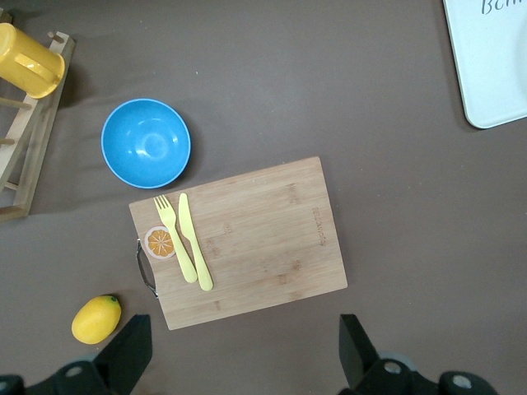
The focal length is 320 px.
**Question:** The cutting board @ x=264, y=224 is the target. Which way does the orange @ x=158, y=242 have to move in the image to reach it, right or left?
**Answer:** right

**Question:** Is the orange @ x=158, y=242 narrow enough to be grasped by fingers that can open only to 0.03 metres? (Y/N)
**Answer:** N

